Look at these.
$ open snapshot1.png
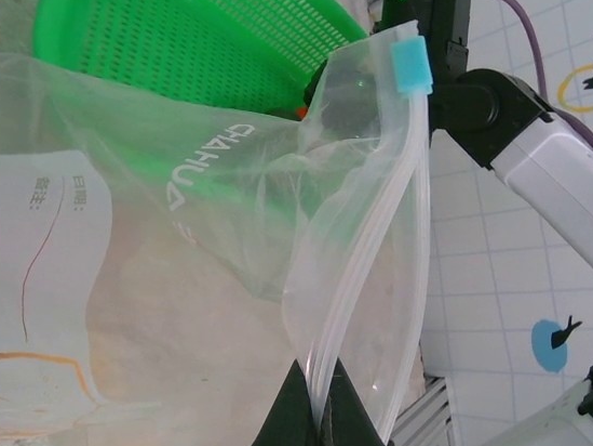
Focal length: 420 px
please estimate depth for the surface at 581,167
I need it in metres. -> 0.286
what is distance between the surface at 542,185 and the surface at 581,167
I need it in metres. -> 0.028
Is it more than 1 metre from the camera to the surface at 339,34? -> no
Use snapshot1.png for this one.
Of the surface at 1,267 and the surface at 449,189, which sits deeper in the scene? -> surface at 449,189
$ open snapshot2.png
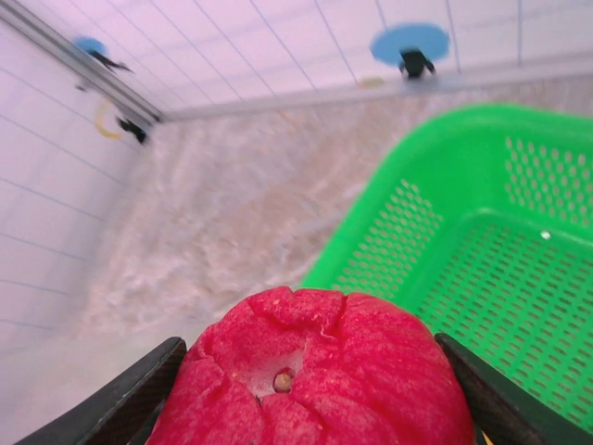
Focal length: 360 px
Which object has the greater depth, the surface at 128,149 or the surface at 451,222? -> surface at 128,149
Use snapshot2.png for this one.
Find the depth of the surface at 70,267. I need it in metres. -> 0.691
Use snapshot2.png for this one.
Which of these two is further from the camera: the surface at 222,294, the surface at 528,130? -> surface at 222,294
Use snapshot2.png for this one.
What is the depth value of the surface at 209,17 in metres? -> 0.465
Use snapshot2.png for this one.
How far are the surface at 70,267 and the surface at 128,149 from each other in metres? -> 0.265
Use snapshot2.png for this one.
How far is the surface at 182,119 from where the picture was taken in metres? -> 0.696
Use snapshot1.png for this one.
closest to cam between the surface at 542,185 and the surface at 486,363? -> surface at 542,185
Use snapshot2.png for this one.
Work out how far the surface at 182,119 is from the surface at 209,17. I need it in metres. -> 0.265
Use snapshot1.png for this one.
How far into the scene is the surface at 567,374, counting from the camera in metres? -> 0.634
